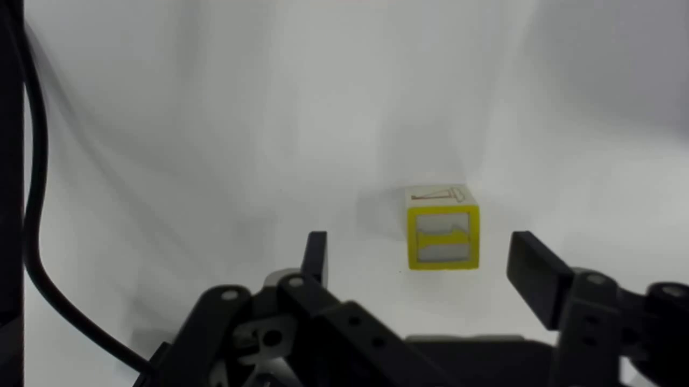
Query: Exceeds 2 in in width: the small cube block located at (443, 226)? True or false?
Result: False.
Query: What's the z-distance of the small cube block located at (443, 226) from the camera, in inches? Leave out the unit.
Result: 6.6
